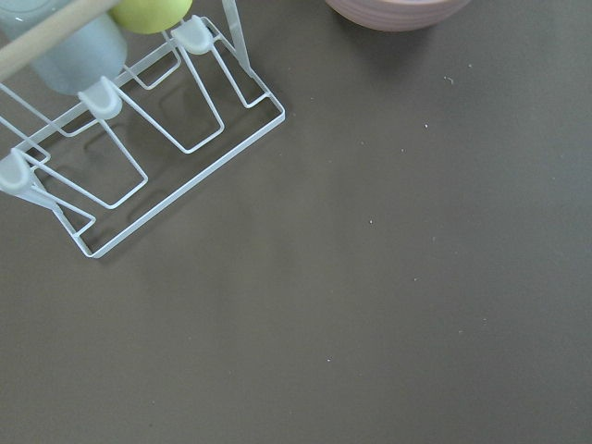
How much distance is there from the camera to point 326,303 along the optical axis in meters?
0.39

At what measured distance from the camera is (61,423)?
374 mm

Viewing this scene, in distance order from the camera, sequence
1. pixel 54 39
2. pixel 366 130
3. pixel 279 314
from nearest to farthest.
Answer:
pixel 54 39
pixel 279 314
pixel 366 130

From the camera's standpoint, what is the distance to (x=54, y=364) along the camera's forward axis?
0.38 metres

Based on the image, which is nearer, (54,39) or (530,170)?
(54,39)

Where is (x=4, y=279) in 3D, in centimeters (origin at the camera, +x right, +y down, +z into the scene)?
(-26.9, 5.1, 39.5)

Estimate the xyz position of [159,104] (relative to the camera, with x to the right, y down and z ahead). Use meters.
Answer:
(-0.134, -0.117, 0.422)

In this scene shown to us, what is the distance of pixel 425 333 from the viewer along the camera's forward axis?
38.7 centimetres

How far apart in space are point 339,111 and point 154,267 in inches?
9.09

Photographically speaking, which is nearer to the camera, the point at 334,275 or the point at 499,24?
the point at 334,275

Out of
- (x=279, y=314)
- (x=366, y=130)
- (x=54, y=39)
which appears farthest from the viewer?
(x=366, y=130)

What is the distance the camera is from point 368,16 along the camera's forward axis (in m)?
0.37

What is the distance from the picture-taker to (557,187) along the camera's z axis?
409mm

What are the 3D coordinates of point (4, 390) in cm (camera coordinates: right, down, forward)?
(-25.9, 14.7, 37.8)

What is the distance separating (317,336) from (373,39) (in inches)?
11.71

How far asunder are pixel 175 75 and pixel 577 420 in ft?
1.60

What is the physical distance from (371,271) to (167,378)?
20.5 cm

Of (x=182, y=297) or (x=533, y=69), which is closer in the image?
(x=182, y=297)

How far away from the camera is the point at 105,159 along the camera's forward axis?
1.355 feet

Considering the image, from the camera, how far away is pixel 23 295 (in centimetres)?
39.2

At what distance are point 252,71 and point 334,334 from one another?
260 millimetres

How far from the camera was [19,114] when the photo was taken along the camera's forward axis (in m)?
0.42

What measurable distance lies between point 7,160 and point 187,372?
226 mm
